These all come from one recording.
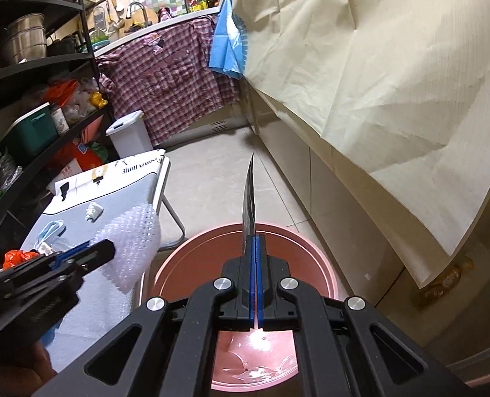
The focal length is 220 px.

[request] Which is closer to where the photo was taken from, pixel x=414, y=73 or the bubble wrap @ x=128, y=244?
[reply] Pixel x=414, y=73 is the nearer one.
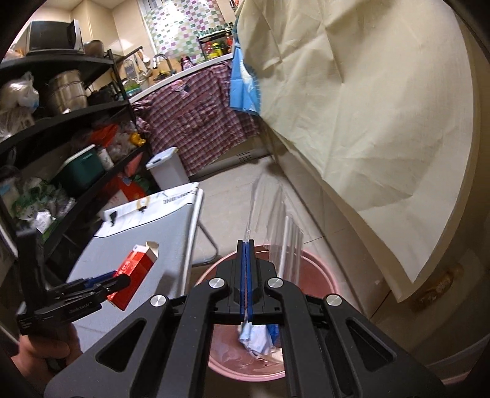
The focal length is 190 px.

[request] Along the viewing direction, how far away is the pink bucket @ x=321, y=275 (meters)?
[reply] The depth is 0.280 m.
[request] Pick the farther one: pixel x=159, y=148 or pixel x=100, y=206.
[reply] Pixel x=159, y=148.
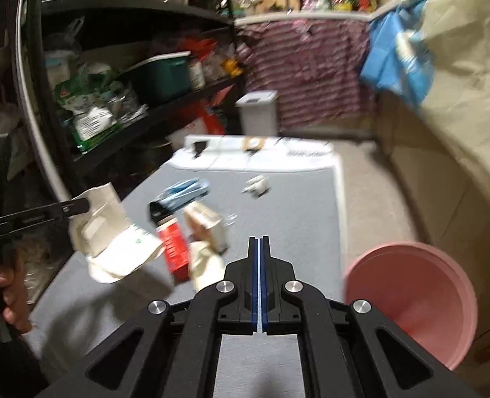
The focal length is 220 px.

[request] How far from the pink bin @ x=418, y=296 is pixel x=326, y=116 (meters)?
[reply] Best guess: 1.149 m.
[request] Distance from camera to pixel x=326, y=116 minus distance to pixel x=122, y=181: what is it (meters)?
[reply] by 0.552 m
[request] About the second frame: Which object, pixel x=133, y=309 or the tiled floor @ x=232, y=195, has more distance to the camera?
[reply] The tiled floor @ x=232, y=195 is the more distant one.
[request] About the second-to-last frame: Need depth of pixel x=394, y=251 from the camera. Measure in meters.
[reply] Close to 0.082 m.
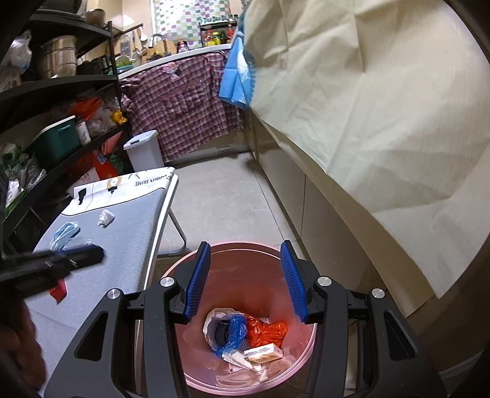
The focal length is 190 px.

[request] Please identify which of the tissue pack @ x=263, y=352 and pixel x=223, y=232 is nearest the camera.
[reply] The tissue pack @ x=263, y=352 is nearer the lens.
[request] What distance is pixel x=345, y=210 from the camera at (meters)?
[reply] It's 0.152 m away.
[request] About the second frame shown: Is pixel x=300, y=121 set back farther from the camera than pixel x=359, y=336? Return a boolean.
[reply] true
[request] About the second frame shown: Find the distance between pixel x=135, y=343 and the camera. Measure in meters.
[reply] 0.046 m or so.
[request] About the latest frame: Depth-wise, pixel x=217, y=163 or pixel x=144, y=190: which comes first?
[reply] Pixel x=144, y=190, it seems.
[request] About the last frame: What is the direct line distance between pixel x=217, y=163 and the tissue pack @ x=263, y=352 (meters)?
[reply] The distance is about 1.197 m.
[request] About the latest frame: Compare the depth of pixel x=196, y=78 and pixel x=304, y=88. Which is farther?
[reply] The farther one is pixel x=196, y=78.
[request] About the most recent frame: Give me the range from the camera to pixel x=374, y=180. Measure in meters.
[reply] 0.095 m.
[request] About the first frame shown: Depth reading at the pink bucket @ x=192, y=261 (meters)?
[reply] Roughly 0.338 m.
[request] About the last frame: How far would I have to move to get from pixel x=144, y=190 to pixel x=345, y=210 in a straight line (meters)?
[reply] roughly 0.465 m
